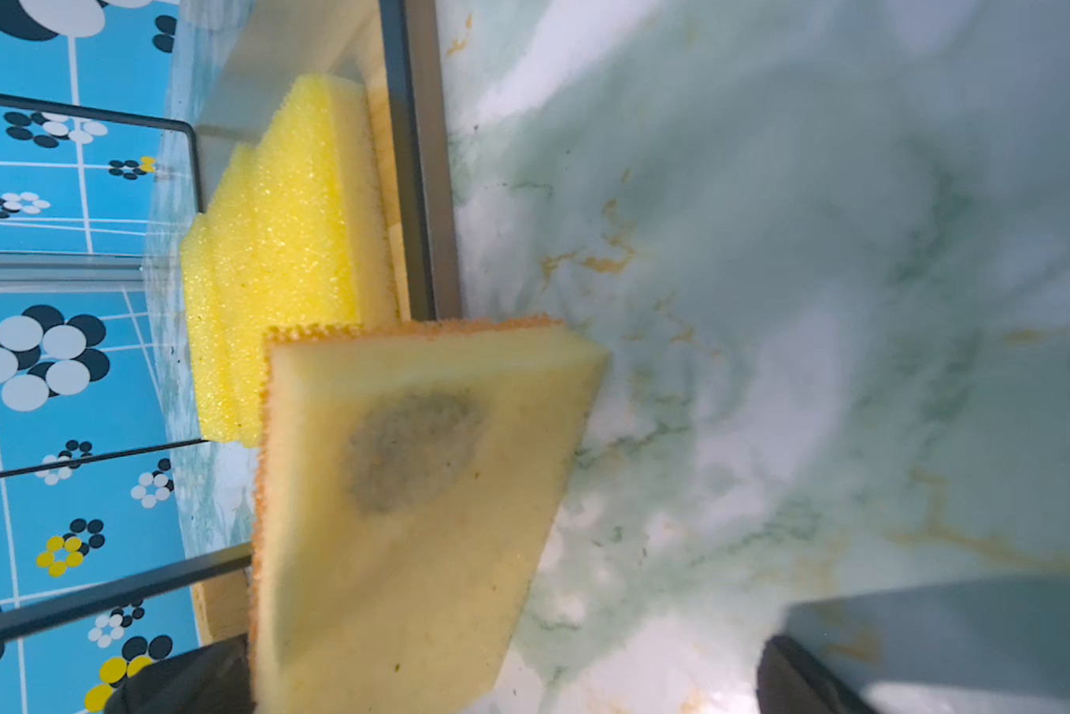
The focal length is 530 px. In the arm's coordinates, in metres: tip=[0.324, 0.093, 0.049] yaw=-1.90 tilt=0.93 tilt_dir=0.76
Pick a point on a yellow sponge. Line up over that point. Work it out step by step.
Yellow sponge: at (422, 420)
Where the gripper would land: (634, 591)
Gap right in the image ~ -0.011 m
Gap up in the image ~ 0.041 m
Image right, in the arm's axes = (cos(yaw), sin(yaw)) = (cos(-1.90), sin(-1.90)) = (-0.323, -0.946)
Image up, in the arm's axes = (-sin(yaw), cos(yaw)) = (0.946, -0.323)
Move = gap right * image right + gap up * image up = -0.011 * (-0.323, -0.946) + 0.041 * (0.946, -0.323) = (0.042, -0.003) m
New position = tip + move = (0.324, 0.093) + (0.042, -0.003) = (0.366, 0.090) m
Length of the move = sqrt(0.042**2 + (-0.003)**2) = 0.042 m
Lined up before moving (within 0.02 m)? 0.042 >= 0.02, so no
